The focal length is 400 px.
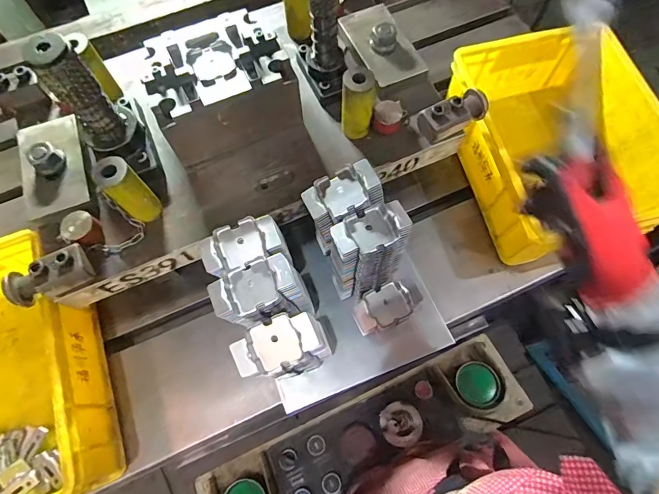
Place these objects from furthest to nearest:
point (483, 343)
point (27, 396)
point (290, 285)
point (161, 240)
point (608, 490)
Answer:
point (483, 343), point (27, 396), point (161, 240), point (290, 285), point (608, 490)

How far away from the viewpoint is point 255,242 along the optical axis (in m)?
0.46

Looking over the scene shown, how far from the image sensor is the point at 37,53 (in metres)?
0.40

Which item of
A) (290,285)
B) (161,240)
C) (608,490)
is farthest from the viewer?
(161,240)

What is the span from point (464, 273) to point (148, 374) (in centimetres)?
50.9

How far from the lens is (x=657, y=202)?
58.9 cm

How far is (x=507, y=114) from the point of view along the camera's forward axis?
2.432 feet

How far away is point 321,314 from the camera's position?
60.5cm

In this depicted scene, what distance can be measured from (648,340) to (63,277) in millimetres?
600

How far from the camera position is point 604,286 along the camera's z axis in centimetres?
33.2

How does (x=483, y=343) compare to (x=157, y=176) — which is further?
(x=483, y=343)

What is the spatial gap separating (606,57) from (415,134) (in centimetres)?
36.3

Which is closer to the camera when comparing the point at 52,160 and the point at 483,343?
the point at 52,160

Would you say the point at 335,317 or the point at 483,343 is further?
the point at 483,343

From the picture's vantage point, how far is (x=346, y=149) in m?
0.56

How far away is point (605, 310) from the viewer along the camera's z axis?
0.34 metres

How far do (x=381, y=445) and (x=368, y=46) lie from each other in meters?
0.62

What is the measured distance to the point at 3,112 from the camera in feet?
1.98

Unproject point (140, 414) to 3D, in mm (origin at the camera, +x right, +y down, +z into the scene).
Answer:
(-269, 239, 565)

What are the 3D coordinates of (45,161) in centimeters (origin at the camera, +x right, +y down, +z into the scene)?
(-36.9, -11.1, 51.5)

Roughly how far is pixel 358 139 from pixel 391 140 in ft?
0.15

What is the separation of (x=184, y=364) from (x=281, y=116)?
387 millimetres

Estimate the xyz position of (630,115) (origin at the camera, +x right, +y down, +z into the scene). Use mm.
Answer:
(472, -207, 622)
